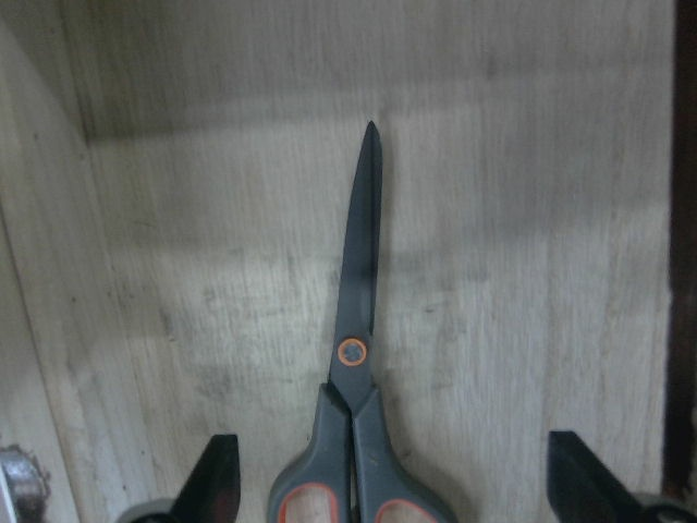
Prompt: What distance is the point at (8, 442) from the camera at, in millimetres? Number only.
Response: 139

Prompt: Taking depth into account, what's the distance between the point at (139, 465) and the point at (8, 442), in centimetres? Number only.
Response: 6.2

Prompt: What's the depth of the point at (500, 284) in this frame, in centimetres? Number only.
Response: 18.7

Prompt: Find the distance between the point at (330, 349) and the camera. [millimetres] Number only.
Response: 195

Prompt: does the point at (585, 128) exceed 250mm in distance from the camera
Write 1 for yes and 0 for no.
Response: 0

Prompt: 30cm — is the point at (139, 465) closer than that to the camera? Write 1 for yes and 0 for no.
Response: 1

